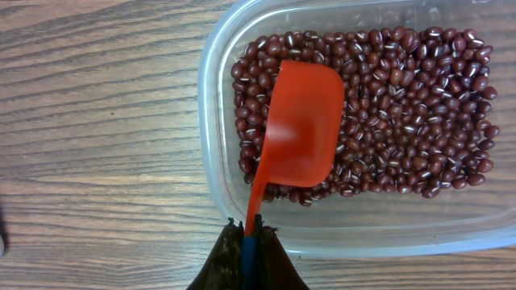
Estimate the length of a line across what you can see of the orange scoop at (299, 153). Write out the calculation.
True size ≈ 3.3 cm
Edges: (263, 146), (332, 160)
Size in the image = √((332 − 263)² + (160 − 146)²) = 70 px
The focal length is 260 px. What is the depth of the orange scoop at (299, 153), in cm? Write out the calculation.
Distance from the camera = focal length × true size / size in the image = 260 × 3.3 / 70 = 12.3 cm
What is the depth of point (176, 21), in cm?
17.1
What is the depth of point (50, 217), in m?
0.199
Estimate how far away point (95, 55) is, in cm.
17.7
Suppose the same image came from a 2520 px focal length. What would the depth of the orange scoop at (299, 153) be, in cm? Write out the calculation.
Distance from the camera = focal length × true size / size in the image = 2520 × 3.3 / 70 = 118.8 cm
